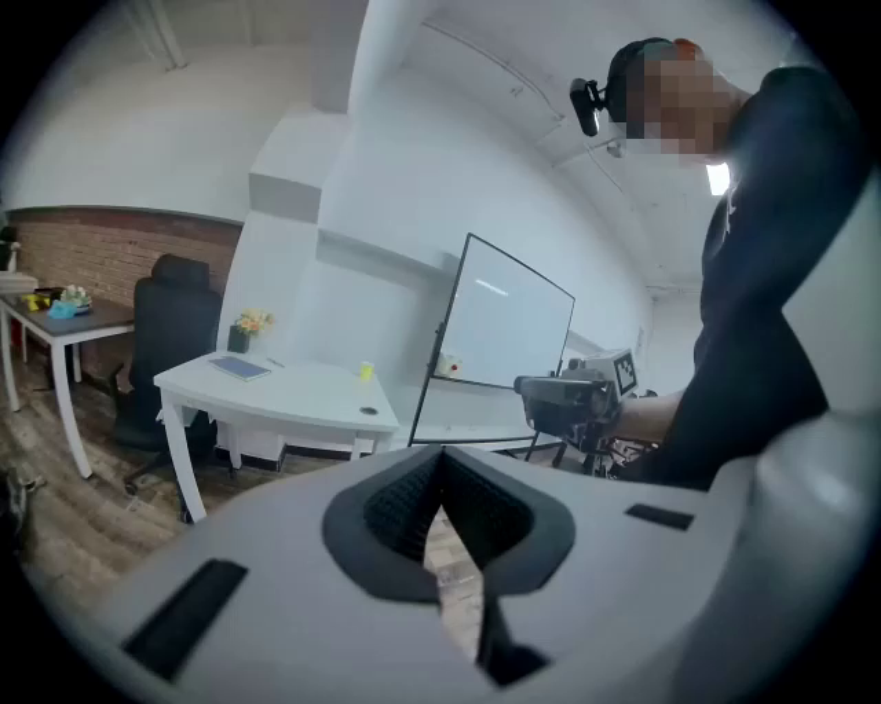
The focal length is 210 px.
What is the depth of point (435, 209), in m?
1.179
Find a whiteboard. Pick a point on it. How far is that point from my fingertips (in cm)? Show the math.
Where the fingertips would meet: pixel (454, 440), depth ≈ 11.0 cm
Whiteboard: pixel (510, 319), depth ≈ 135.3 cm
Forward = object depth - fingertip depth = 135.3 - 11.0 = 124.3 cm
Right of the fingertips ≈ 46.6 cm
Down from the fingertips ≈ -23.1 cm
Straight-line distance = √(forward² + right² + down²) = √(124.3² + 46.6² + (-23.1)²) = 134.7 cm
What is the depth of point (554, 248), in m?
1.654
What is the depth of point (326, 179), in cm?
75.0
